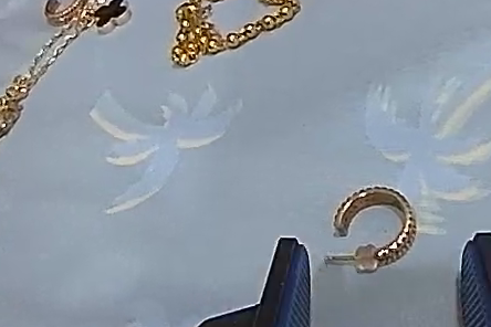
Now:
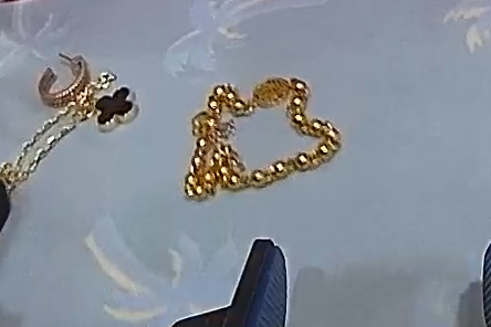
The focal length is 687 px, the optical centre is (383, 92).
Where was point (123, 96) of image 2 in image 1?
[117, 4]
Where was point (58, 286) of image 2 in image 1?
[67, 153]
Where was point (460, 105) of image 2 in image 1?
out of view
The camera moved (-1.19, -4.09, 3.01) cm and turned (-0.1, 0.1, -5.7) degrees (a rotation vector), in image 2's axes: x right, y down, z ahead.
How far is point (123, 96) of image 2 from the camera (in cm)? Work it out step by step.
Match in image 1: (117, 4)
Lens distortion: too large to triangulate
Estimated depth: about 19.1 cm
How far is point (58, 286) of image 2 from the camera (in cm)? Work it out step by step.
Match in image 1: (67, 153)
Lens distortion: too large to triangulate
Estimated depth: about 15.4 cm
